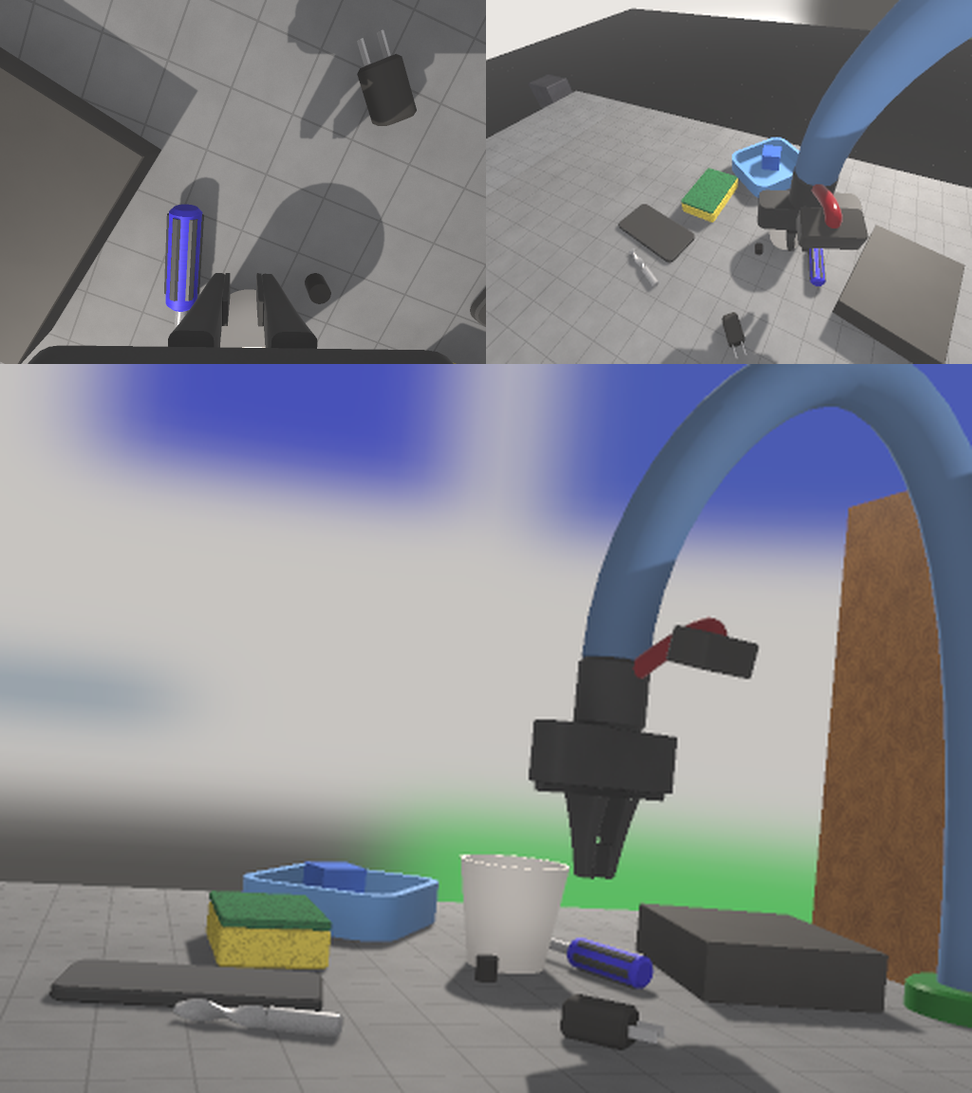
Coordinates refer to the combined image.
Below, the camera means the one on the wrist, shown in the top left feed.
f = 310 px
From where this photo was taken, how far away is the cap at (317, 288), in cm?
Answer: I'd say 21.7cm.
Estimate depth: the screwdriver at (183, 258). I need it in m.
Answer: It's 0.205m away.
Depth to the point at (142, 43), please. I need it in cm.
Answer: It's about 20.1cm away.
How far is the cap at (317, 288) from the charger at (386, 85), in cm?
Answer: About 13.8cm, straight-line.
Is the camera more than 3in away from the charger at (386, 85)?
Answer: yes
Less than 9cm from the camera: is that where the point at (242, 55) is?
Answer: no
